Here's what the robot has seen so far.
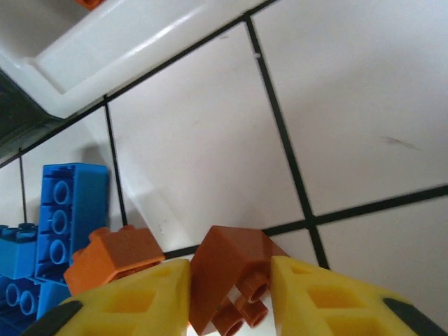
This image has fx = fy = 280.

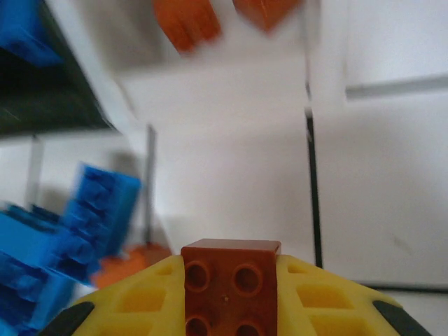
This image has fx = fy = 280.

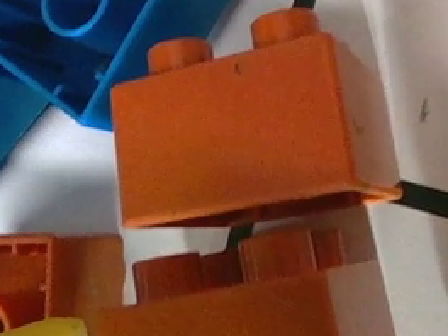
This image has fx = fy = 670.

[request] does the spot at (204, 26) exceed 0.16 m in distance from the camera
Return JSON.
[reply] {"answer": false}
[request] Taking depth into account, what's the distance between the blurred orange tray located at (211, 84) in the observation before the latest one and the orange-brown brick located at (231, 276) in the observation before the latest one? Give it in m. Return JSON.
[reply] {"answer_m": 0.092}
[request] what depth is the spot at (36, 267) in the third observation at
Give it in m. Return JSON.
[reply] {"answer_m": 0.120}
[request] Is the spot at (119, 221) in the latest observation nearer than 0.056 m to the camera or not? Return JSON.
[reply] {"answer": false}
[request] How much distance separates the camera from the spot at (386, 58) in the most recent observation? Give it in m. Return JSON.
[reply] {"answer_m": 0.107}
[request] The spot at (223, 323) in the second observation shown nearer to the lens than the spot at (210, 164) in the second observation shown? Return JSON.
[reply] {"answer": true}
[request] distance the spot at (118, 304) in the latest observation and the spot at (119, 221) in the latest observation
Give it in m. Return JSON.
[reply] {"answer_m": 0.015}
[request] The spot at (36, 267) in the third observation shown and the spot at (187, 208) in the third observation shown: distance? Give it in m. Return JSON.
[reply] {"answer_m": 0.047}
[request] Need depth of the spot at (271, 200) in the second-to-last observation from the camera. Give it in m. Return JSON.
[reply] {"answer_m": 0.153}
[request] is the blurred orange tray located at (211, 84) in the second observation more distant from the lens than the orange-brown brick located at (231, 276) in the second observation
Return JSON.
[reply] {"answer": true}
